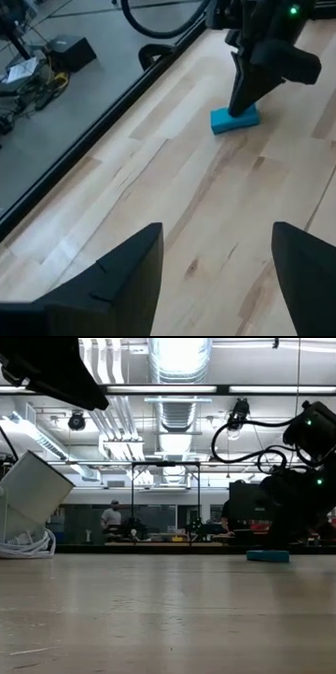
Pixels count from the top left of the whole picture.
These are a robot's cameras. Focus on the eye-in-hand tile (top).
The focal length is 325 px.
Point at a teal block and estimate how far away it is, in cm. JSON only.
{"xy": [233, 122], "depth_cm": 42.1}
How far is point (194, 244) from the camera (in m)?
0.331
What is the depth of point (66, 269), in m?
0.367
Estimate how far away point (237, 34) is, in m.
0.420
